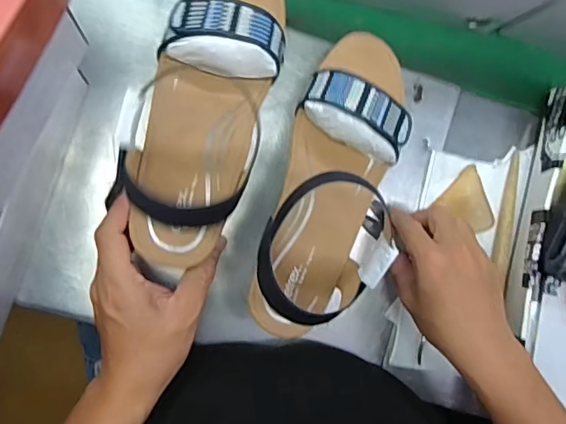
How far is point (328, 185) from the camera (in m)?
0.338
